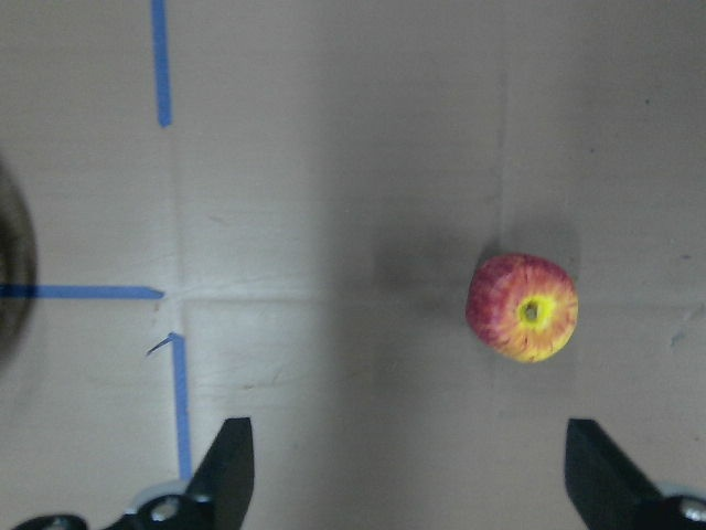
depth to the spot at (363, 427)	382 mm
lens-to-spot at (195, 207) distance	364 mm
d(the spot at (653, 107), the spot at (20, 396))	505 mm
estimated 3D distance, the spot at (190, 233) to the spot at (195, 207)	19 mm
